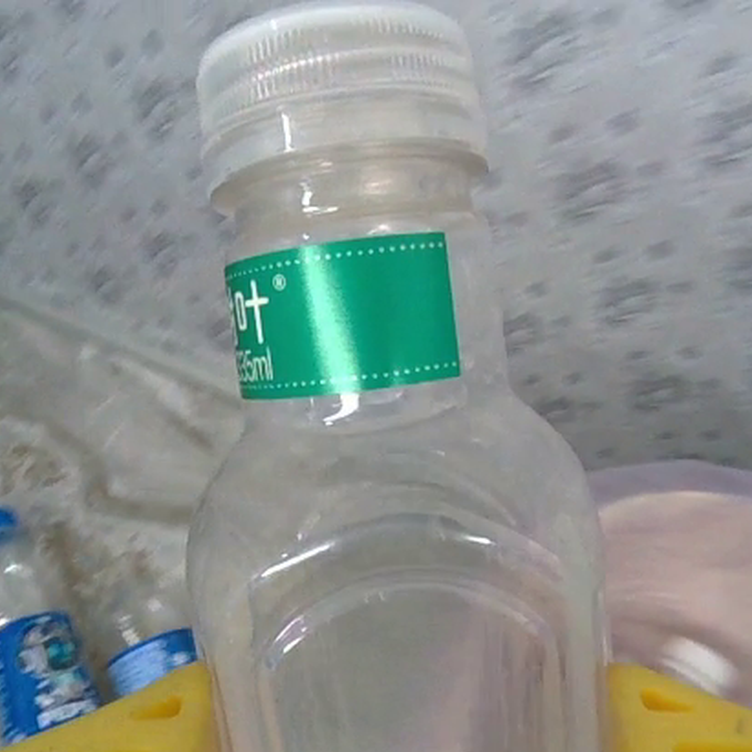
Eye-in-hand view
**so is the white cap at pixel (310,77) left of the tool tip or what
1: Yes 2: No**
1: Yes

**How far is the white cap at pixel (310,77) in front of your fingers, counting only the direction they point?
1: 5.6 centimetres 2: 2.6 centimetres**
2: 2.6 centimetres

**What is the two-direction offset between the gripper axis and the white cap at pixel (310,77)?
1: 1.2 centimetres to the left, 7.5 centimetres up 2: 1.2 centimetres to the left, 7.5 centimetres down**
1: 1.2 centimetres to the left, 7.5 centimetres up

